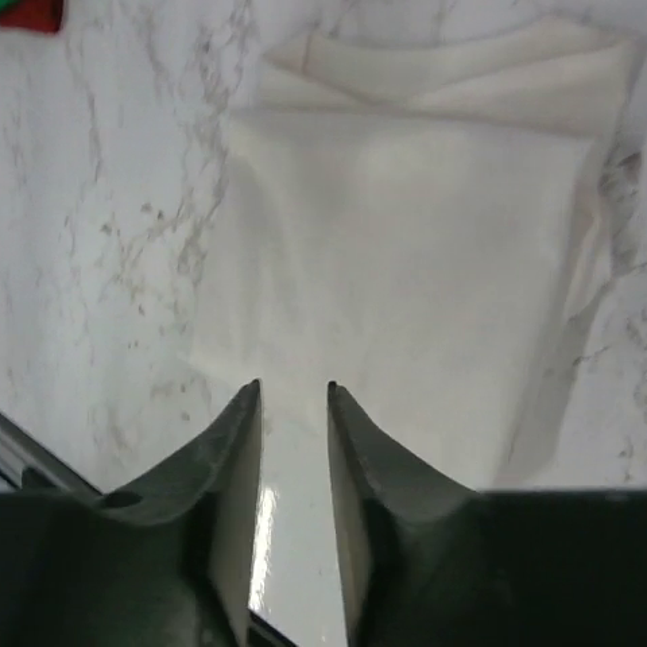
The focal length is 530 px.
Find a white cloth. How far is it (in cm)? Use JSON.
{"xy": [409, 243], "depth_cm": 27.6}
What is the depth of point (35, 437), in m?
0.639
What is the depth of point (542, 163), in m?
0.240
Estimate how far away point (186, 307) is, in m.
0.440
